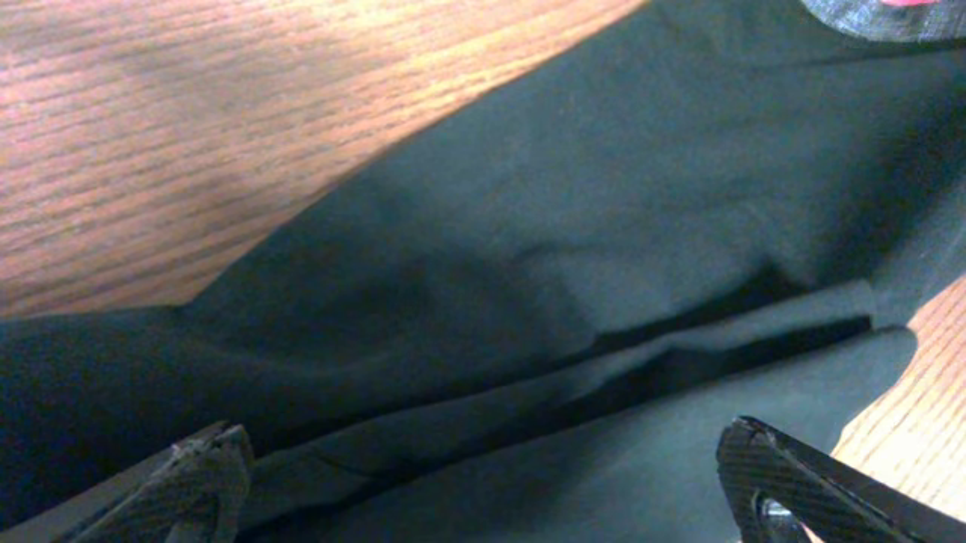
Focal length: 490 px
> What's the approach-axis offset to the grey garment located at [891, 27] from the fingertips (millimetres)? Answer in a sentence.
For the fingertips to be even with the grey garment located at [891, 27], the arm must advance 257 millimetres.
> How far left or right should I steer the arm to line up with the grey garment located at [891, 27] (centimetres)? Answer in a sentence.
To be in line with the grey garment located at [891, 27], the fingertips should slide 24.3 centimetres right.
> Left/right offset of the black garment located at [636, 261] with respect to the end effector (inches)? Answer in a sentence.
The off-center distance of the black garment located at [636, 261] from the gripper centerline is 2.4 inches right.
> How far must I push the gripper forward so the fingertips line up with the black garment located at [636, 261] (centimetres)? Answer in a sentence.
The approach depth from the fingertips to the black garment located at [636, 261] is about 10.9 centimetres.
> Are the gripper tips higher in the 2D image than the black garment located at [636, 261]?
No.
